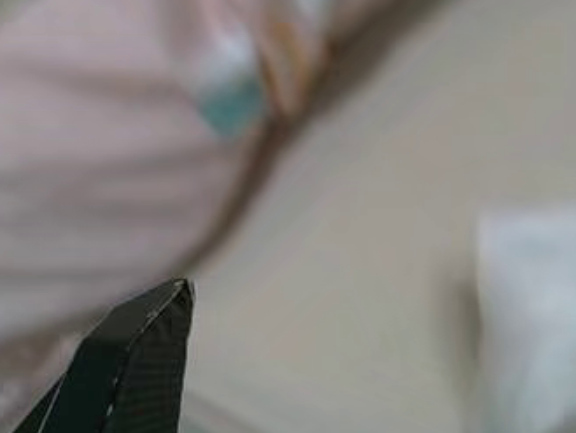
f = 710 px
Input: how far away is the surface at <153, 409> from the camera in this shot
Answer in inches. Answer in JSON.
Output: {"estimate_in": 3.6}
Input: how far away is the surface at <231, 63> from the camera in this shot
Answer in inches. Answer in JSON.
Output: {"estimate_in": 9.1}
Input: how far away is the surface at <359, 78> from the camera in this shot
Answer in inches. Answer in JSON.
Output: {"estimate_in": 10.2}
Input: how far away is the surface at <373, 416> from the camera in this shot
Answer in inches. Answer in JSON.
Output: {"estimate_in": 8.7}
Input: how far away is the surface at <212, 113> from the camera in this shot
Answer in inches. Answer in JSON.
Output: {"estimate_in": 9.8}
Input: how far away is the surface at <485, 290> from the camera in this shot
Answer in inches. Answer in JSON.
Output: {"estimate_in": 7.9}
